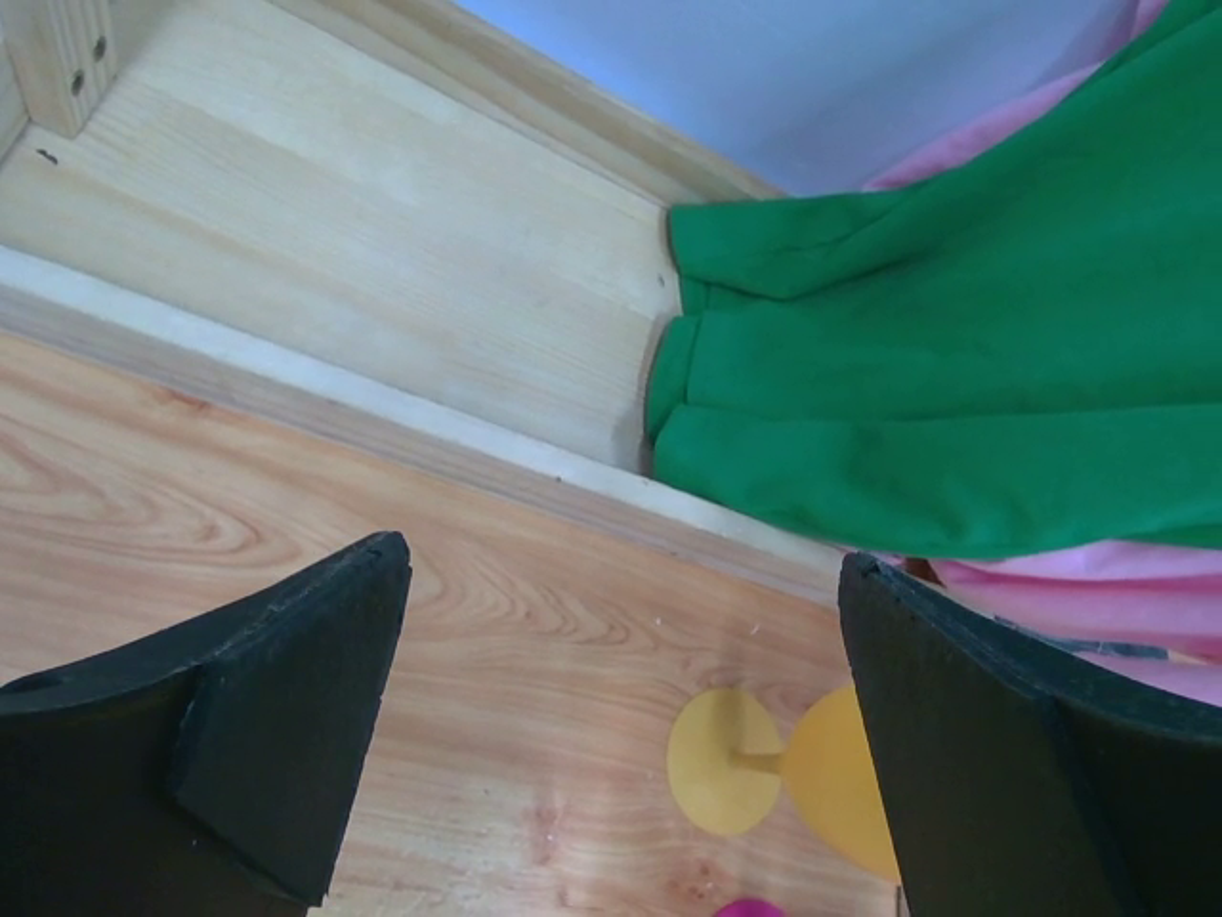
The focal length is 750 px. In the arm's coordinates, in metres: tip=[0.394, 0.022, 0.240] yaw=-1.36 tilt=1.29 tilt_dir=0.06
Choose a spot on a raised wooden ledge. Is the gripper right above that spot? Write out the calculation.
Raised wooden ledge: pixel (382, 404)
Going straight down, the gripper lands at: (401, 666)
Gap right in the image ≈ -0.032 m
Gap up in the image ≈ 0.100 m
Image right, in the arm's axes = (cos(yaw), sin(yaw)) = (cos(-1.36), sin(-1.36)) = (0.209, -0.978)
Image up, in the arm's axes = (-sin(yaw), cos(yaw)) = (0.978, 0.209)
Move = gap right × image right + gap up × image up = -0.032 × (0.209, -0.978) + 0.100 × (0.978, 0.209) = (0.091, 0.052) m
New position = tip + move = (0.394, 0.022) + (0.091, 0.052) = (0.485, 0.074) m
Distance to move = √(0.091² + 0.052²) = 0.105 m
Lined up (within 0.02 m)? 0.105 ≥ 0.02, so no
